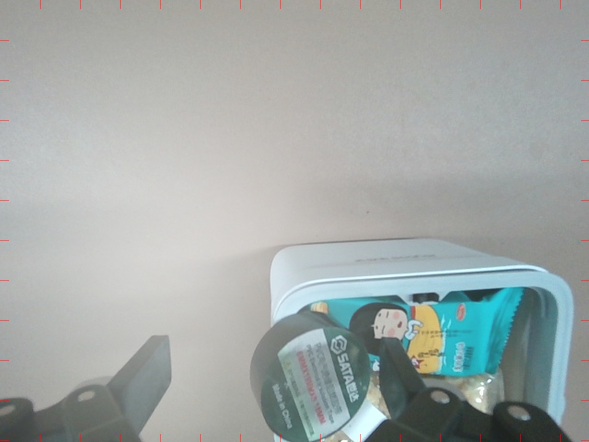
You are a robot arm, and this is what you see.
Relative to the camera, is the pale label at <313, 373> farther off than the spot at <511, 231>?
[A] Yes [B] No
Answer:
[B]
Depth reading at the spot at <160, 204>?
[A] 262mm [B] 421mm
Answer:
[A]
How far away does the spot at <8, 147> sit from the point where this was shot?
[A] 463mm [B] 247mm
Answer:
[B]
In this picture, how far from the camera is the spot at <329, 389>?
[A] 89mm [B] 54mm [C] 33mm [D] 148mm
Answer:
[D]
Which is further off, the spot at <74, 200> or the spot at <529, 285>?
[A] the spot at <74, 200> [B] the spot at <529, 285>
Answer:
[A]
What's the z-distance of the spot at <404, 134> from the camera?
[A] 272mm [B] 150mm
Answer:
[A]
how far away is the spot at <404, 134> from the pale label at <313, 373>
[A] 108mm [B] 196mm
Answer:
[B]
